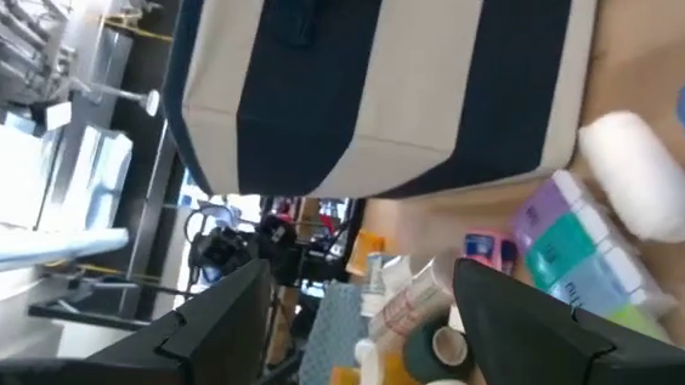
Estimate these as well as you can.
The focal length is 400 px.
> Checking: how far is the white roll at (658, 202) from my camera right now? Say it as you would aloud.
One hundred seventy-seven millimetres.
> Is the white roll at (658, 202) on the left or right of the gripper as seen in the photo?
Right.
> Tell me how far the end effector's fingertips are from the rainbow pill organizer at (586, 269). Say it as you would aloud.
One hundred sixty-nine millimetres.
